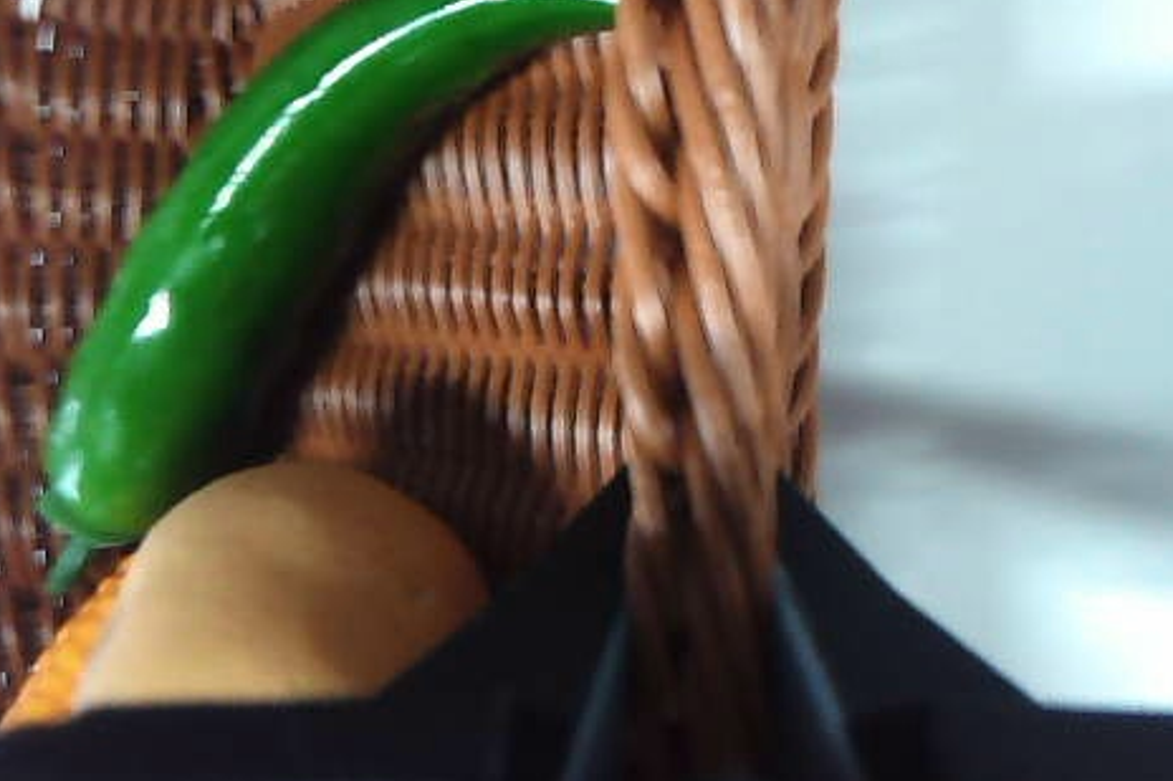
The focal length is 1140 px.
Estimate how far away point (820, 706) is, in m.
0.08
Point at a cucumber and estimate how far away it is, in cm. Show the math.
Location: (289, 259)
Edges: (192, 156), (353, 283)
Span in the image = sqrt((353 - 192)^2 + (283 - 156)^2) = 205 px
Actual span: about 3.4 cm
Distance = focal length * actual span / span in the image = 1140 * 3.4 / 205 = 18.9 cm
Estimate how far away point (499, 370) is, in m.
0.18
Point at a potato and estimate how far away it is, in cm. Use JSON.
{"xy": [289, 585], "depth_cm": 14.0}
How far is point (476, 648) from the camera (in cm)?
8.6
